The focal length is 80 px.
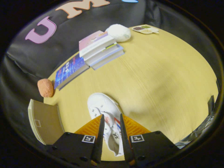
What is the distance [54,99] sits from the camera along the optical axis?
15.44 inches

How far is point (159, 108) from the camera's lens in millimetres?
179

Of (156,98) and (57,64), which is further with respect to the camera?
(57,64)

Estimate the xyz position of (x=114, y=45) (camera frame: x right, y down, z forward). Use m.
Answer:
(0.010, -0.188, 0.285)

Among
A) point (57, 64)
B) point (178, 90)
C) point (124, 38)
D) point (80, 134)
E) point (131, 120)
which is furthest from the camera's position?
point (57, 64)

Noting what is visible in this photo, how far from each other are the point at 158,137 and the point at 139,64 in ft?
0.901

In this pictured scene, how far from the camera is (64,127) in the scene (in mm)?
269

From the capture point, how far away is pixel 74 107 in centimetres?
29.7

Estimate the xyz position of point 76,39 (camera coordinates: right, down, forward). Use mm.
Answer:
(-311, -447, 508)

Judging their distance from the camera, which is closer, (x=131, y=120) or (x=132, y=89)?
(x=131, y=120)

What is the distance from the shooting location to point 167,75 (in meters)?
0.213

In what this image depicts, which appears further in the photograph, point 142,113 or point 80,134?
point 142,113

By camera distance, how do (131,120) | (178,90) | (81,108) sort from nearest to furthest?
1. (131,120)
2. (178,90)
3. (81,108)

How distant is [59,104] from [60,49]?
22.01 inches

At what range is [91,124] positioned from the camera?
10.2 centimetres

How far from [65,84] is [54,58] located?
452 mm

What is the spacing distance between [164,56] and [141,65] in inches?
4.77

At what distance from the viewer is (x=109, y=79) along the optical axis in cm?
29.0

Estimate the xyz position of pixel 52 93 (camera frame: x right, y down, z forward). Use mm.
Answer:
(-409, 70, 404)

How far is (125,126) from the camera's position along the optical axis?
9.6 cm

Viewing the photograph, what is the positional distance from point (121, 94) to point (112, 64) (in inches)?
6.29

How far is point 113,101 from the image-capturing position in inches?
8.45

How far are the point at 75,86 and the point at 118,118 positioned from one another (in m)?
0.280
